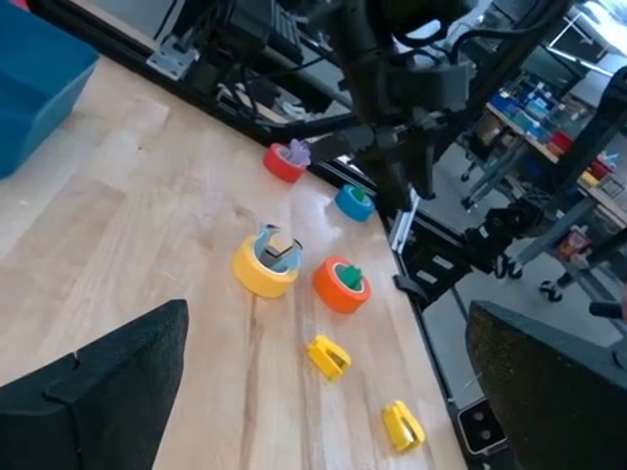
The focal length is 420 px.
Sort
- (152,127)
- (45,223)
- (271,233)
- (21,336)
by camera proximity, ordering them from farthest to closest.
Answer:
(152,127) → (271,233) → (45,223) → (21,336)

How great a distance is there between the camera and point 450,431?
416 millimetres

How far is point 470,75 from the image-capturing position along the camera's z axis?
39.2 centimetres

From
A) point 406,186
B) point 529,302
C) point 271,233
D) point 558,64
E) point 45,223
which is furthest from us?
point 558,64

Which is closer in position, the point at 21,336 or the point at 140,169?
the point at 21,336

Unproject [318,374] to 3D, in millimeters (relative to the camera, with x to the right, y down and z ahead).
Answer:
(3, 121, 367)

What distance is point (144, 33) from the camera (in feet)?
2.148

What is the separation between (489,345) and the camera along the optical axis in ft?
0.315

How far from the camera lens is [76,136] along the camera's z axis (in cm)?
40.8

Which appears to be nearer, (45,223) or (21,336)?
(21,336)

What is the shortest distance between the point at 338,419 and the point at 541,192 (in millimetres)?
638

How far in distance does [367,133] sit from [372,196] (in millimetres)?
382

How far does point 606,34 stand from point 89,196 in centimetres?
533.0

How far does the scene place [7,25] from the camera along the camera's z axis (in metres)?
0.390

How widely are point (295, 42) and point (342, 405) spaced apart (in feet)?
2.658

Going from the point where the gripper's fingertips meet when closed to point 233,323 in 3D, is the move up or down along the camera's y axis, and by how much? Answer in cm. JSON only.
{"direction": "down", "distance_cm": 5.4}

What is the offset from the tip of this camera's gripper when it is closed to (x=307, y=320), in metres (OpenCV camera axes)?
(-0.009, 0.063, 0.303)

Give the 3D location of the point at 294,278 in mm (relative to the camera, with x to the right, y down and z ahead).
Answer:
(-19, 42, 408)

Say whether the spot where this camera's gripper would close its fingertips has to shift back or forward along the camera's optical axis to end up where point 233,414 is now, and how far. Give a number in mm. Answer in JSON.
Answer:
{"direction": "forward", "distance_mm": 177}

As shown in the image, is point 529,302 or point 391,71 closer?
point 391,71

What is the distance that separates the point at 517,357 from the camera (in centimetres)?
8.6

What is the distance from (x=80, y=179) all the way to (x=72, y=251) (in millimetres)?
91

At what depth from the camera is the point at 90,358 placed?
0.070 meters

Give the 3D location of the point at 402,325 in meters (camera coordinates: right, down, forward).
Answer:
(0.107, 0.109, 0.516)

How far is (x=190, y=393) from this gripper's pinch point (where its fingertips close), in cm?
20.8

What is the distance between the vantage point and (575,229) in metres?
3.640

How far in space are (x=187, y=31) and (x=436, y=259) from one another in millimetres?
611
